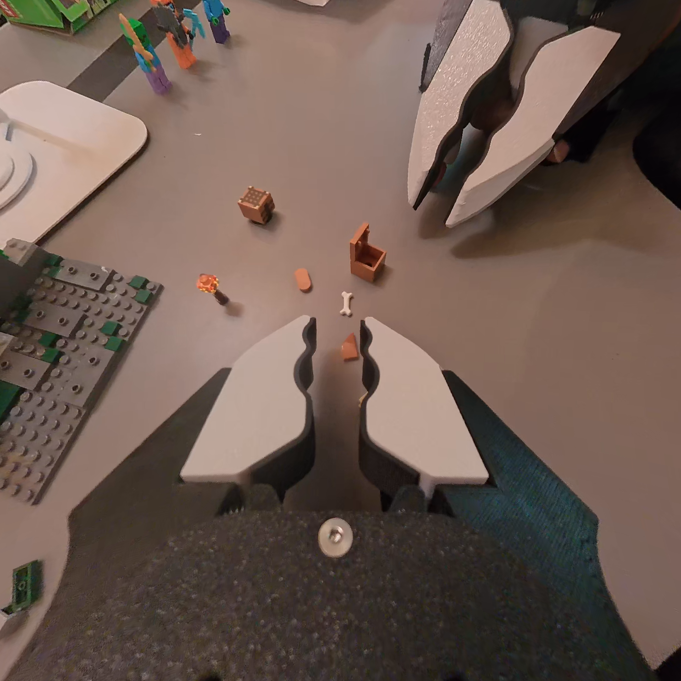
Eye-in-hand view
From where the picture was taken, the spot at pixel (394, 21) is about 275 mm away.
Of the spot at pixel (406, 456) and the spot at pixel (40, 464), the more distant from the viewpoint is the spot at pixel (40, 464).
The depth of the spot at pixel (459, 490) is 61 mm.
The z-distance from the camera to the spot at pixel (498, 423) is 76 mm.
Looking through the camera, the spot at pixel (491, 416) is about 78 mm away.
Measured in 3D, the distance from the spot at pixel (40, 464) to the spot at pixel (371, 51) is 389 mm.
